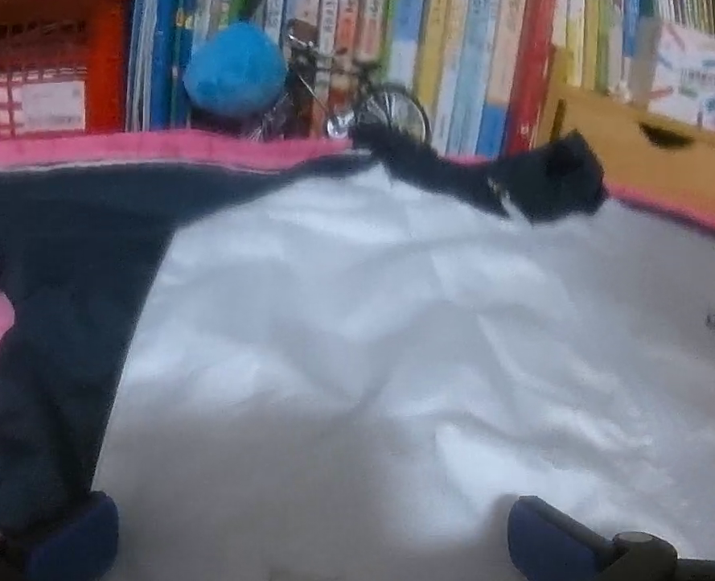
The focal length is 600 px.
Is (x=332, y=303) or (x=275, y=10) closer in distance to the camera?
(x=332, y=303)

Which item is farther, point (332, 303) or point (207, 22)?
point (207, 22)

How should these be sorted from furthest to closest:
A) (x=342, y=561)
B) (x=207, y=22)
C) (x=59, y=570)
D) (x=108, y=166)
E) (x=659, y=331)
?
(x=207, y=22), (x=108, y=166), (x=659, y=331), (x=342, y=561), (x=59, y=570)

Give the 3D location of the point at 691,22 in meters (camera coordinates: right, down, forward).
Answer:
(0.353, -0.292, 0.518)

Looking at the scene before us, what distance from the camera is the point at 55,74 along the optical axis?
424mm

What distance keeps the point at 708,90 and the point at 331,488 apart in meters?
0.55

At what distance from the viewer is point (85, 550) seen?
0.10m

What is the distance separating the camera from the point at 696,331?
0.27 metres

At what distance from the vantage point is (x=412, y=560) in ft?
0.42

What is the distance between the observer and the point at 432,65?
0.52m

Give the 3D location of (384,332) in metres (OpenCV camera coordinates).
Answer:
(0.010, 0.015, 0.214)

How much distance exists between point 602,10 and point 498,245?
1.191ft

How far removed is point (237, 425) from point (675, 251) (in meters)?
0.32

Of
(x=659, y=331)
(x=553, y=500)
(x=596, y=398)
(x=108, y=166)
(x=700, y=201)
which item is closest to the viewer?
(x=553, y=500)

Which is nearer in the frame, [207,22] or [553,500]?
[553,500]

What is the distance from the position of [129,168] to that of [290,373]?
0.23m

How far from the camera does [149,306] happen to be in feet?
0.66

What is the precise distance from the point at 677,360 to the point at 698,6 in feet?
1.58

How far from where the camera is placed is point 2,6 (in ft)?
1.27

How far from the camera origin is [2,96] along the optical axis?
42.4 centimetres

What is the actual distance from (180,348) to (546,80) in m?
0.43

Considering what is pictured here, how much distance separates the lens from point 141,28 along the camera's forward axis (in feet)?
1.40

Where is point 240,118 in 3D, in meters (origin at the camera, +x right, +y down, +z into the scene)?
(-0.091, -0.138, 0.458)
